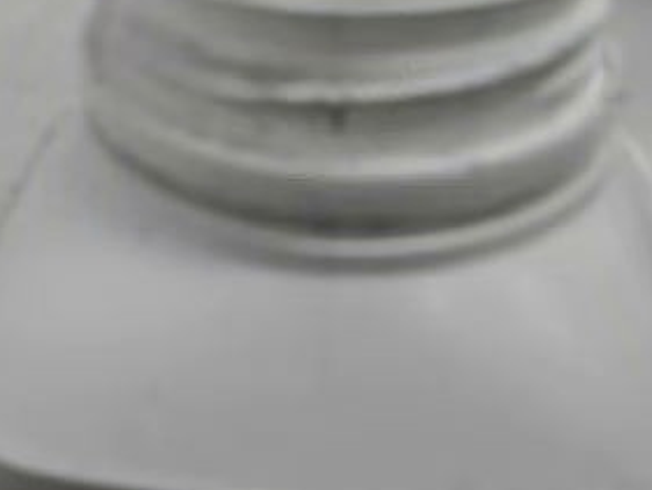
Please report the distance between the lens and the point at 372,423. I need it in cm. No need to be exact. 22 cm
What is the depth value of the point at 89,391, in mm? 216 mm
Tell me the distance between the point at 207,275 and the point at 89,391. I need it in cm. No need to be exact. 4 cm
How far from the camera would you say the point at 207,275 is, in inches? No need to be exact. 10 in
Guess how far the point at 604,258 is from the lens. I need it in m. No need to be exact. 0.27 m
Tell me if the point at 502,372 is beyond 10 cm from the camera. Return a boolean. true
